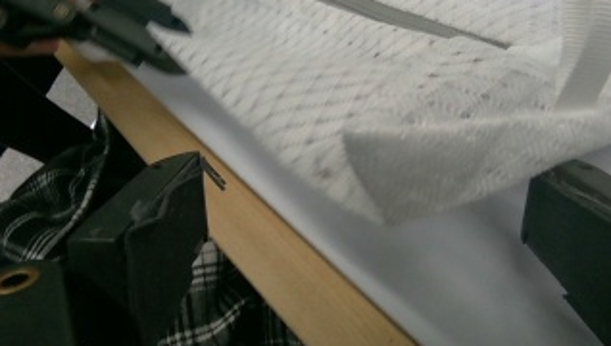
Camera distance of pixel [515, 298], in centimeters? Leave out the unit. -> 13
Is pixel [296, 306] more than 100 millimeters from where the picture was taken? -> yes
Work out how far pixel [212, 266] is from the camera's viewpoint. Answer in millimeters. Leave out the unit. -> 220
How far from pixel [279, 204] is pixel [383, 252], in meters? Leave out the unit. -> 0.05
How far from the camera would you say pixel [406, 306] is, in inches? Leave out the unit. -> 6
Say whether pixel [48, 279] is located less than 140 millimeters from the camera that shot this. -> yes
